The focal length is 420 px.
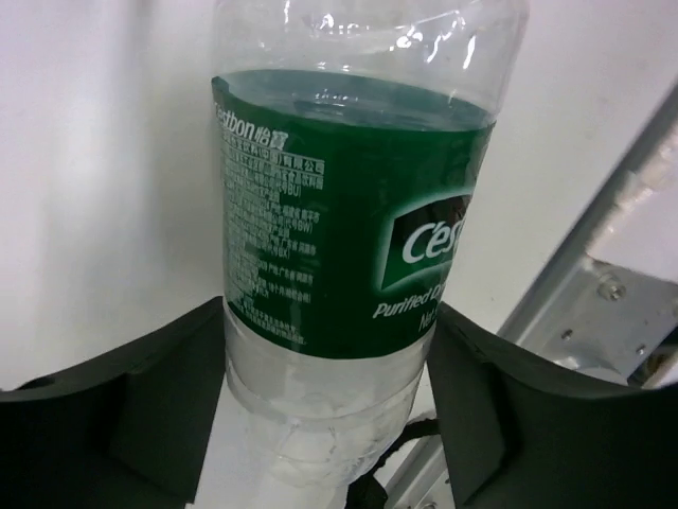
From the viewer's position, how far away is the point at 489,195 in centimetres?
16.3

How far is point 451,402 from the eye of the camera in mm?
111

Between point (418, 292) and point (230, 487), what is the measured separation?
186 mm

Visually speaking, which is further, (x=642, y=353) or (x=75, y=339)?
(x=642, y=353)

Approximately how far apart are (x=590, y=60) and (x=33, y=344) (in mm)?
223

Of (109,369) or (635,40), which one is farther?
(635,40)

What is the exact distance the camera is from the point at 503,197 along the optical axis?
16.5 cm

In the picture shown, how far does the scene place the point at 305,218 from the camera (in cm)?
8.8

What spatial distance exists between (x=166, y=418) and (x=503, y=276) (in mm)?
149

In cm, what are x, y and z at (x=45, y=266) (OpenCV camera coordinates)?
(-9.9, 0.4, 13.6)

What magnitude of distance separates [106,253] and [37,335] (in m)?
0.044

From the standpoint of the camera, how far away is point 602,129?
0.159 metres

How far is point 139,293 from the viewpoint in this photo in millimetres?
149

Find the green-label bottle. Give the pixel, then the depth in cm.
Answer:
(339, 233), 8.9 cm

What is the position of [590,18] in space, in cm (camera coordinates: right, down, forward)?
(8.1, -7.7, 13.4)

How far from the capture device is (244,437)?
20.5cm

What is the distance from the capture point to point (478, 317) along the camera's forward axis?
0.199 m

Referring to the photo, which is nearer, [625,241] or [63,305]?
[63,305]
